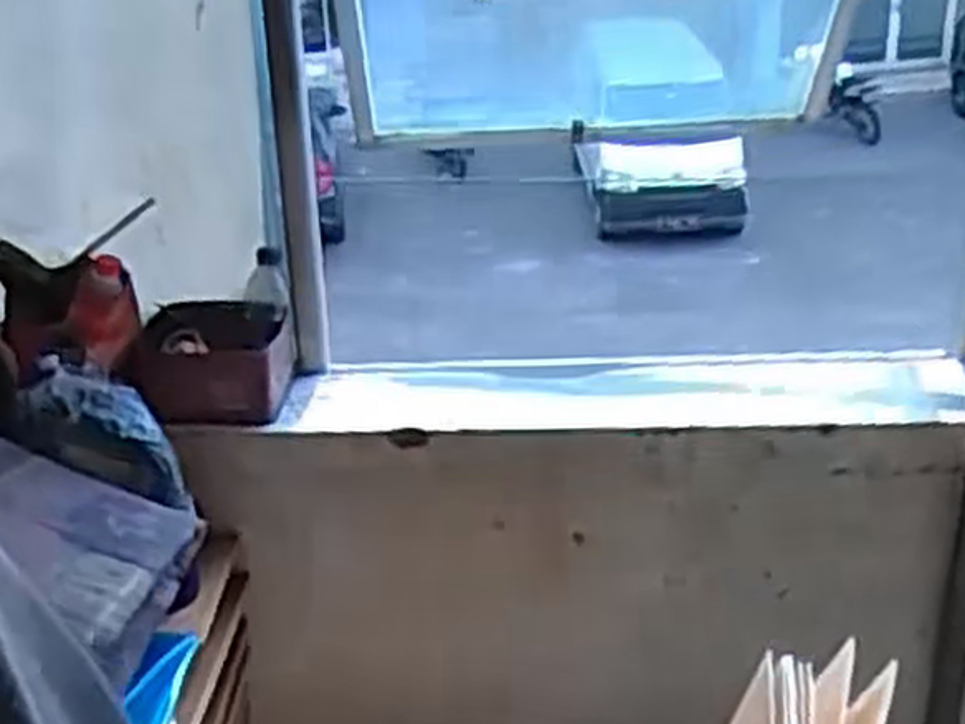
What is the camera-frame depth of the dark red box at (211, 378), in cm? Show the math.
Edge pixels: (123, 366), (294, 366)
Physical size parallel to the image plane: about 23.0 cm
Size in pixels = 294 - 123 = 171 px
Focal length: about 1240 px
Depth = focal length * physical size / size in pixels = 1240 * 23.0 / 171 = 166.8 cm
